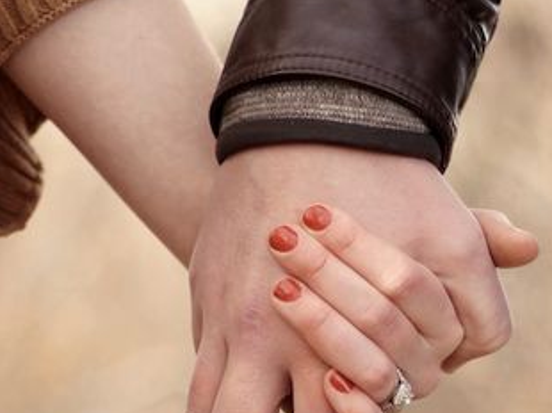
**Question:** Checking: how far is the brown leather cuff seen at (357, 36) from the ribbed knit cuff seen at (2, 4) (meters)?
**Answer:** 0.147 meters

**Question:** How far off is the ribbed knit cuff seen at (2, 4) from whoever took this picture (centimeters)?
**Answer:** 117.8 centimeters

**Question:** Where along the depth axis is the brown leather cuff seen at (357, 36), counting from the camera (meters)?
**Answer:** 1.193 meters

